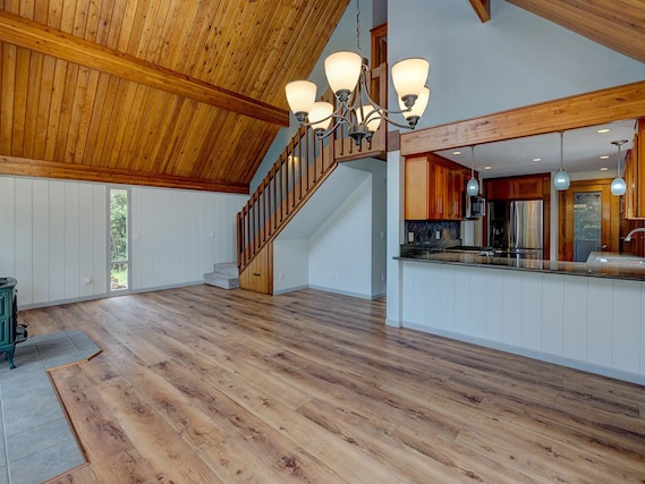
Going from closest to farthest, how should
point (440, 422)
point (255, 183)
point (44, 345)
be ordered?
point (440, 422) → point (44, 345) → point (255, 183)

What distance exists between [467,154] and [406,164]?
957mm

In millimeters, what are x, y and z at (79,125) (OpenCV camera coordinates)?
(-3891, -1871, 4999)

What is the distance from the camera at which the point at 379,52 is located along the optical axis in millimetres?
5702

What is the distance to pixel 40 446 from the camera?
1.94 metres

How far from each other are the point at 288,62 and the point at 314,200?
294cm

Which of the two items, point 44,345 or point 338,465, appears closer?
point 338,465

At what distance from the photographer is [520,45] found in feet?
10.7

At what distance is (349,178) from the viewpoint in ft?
18.3

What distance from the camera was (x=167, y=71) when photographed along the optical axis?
5039 mm

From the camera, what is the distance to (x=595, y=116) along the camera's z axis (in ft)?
9.69

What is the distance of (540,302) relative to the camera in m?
3.34

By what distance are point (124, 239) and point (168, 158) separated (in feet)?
6.06

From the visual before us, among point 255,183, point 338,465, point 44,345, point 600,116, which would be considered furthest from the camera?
point 255,183

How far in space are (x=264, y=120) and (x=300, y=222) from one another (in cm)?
244

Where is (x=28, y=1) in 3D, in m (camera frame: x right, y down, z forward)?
(-3.45, -2.82, 3.64)

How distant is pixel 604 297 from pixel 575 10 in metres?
2.42

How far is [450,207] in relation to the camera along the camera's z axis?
4925 millimetres

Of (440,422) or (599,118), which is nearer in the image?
(440,422)

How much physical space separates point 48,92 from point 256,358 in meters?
4.75

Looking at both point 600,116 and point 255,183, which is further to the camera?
point 255,183

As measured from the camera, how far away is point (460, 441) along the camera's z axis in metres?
2.08

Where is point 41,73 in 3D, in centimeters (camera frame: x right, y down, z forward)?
(-379, -227, 418)
